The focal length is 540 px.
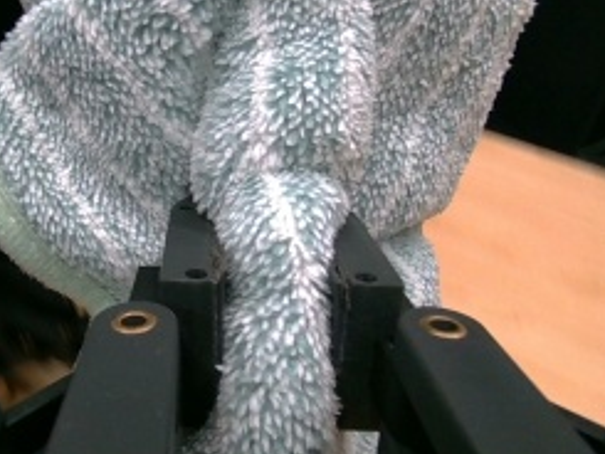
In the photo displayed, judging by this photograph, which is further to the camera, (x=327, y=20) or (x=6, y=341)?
(x=6, y=341)

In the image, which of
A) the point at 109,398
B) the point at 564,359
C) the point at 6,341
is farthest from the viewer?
the point at 564,359

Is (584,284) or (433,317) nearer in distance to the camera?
(433,317)

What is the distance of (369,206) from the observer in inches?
4.38

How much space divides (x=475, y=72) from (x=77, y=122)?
7.8 cm

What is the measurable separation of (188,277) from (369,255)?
29 millimetres

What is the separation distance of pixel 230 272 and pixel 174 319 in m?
0.017

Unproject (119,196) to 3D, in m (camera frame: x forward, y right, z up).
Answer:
(0.096, -0.034, 0.006)

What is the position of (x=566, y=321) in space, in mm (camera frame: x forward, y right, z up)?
(336, 149, -55)

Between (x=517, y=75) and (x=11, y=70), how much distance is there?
5.629ft

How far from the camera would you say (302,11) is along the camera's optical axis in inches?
3.52

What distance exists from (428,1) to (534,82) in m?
1.634

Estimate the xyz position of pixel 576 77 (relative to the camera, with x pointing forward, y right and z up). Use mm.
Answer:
(1477, 677, 377)

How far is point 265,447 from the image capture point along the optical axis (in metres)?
0.074

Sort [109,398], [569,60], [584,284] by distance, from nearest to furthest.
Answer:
1. [109,398]
2. [584,284]
3. [569,60]

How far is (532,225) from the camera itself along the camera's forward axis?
16.47 inches

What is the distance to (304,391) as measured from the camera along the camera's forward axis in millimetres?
77

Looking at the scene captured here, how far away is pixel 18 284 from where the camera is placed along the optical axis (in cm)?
20.8

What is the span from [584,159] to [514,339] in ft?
4.898

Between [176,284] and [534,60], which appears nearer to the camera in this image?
[176,284]

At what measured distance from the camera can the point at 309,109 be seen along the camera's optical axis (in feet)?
0.290

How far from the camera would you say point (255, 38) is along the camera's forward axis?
9.0 centimetres

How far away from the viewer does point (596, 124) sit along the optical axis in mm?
1509
